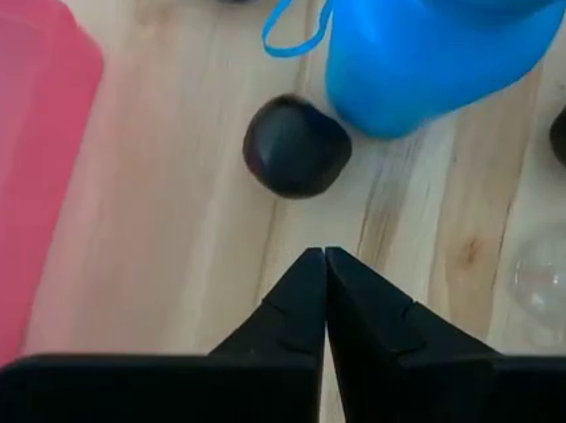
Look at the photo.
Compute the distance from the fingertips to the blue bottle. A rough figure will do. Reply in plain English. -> Around 73 mm to the blue bottle.
